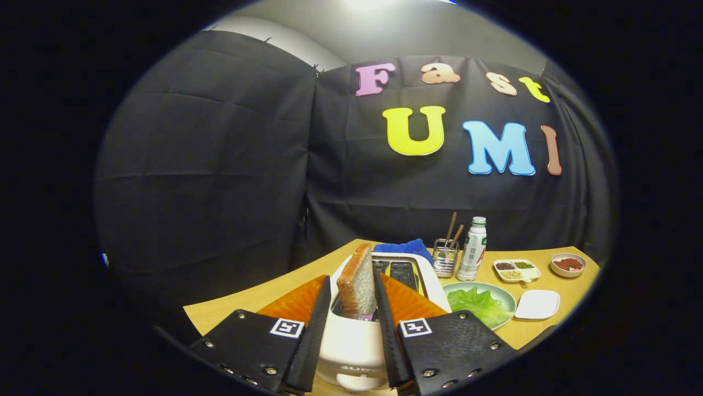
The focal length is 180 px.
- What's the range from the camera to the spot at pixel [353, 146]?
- roughly 90.1 centimeters
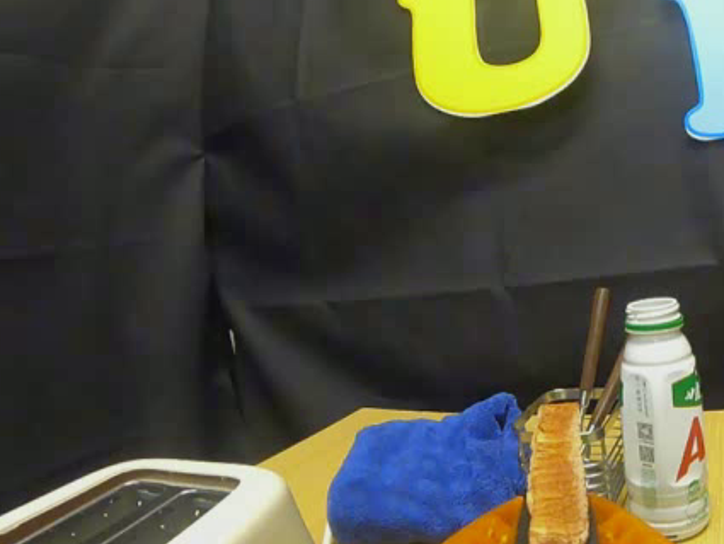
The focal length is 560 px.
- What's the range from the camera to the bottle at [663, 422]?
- roughly 31.0 centimeters
